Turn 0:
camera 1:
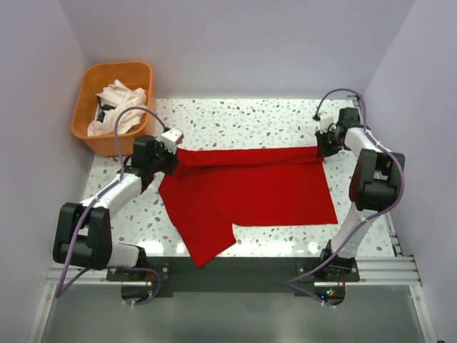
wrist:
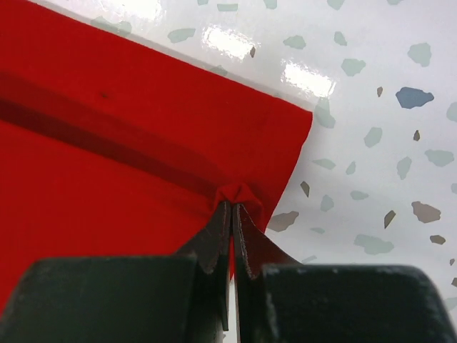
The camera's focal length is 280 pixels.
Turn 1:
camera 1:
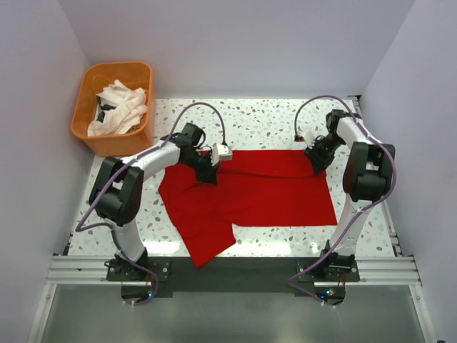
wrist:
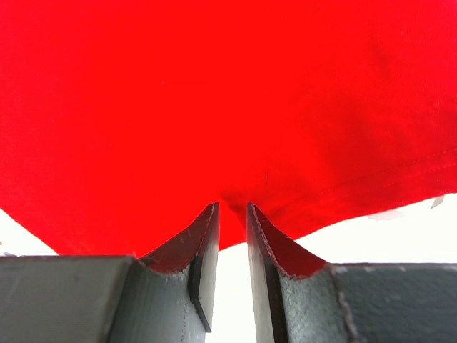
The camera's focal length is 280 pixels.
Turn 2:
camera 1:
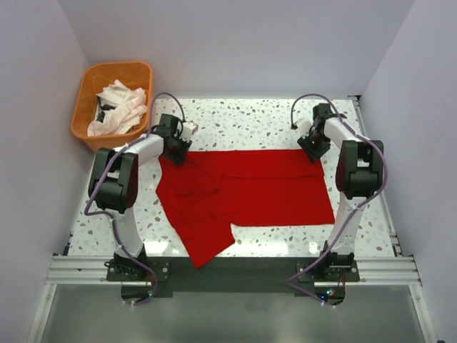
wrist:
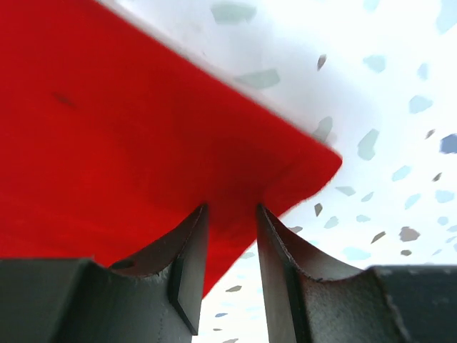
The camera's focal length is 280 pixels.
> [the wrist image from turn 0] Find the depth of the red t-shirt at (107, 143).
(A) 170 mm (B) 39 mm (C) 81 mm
(A)
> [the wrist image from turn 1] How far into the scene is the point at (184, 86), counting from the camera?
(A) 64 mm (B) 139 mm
(B)
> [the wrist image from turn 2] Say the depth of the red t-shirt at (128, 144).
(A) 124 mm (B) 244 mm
(A)
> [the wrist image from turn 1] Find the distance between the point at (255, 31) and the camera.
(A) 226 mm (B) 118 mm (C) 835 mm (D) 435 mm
(B)
